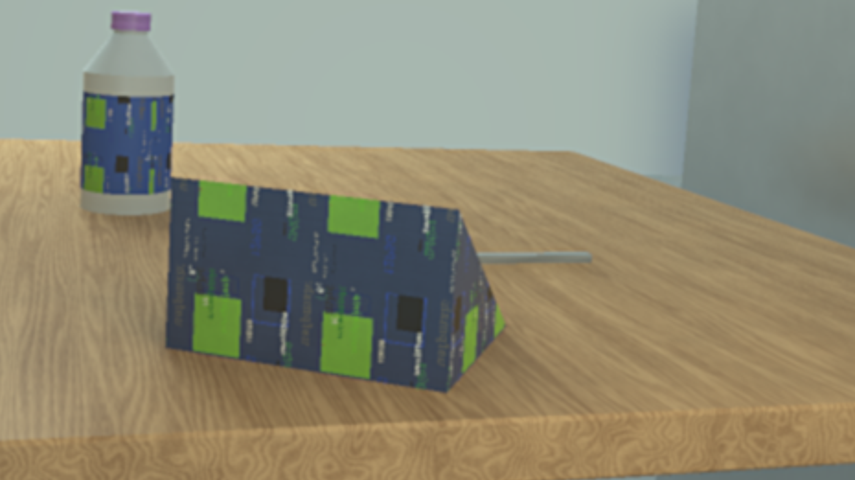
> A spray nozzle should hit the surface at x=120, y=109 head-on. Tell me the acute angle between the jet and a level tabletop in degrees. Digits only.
0
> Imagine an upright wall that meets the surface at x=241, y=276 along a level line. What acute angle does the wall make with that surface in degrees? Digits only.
0
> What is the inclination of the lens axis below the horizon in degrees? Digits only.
12
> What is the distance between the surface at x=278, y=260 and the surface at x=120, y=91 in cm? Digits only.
37.2
